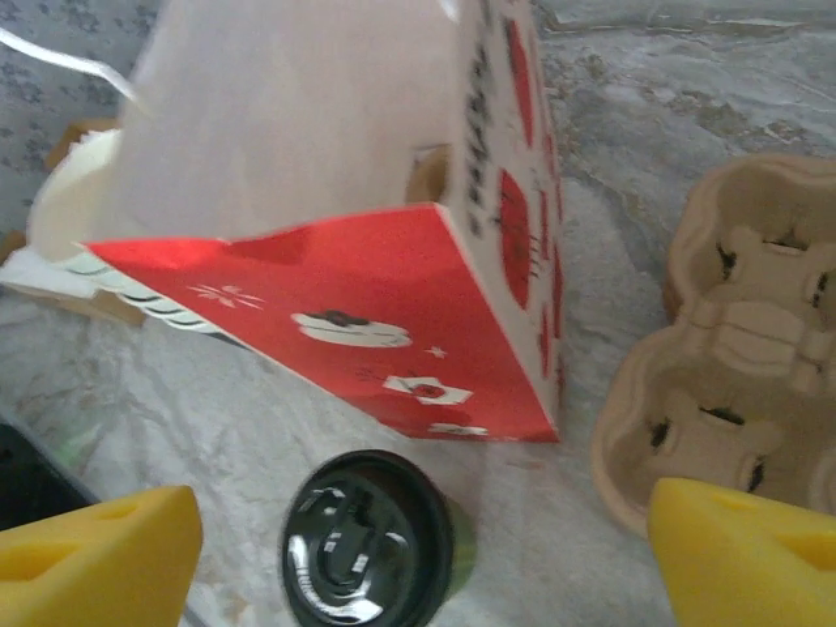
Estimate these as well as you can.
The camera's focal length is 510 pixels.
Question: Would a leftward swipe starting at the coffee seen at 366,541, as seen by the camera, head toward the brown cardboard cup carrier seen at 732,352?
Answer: No.

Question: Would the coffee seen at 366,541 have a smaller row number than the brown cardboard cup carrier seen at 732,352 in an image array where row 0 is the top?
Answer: No.

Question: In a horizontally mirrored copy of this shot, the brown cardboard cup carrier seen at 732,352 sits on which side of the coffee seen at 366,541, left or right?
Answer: Left.

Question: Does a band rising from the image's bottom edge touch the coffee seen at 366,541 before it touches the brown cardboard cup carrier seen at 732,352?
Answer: Yes.

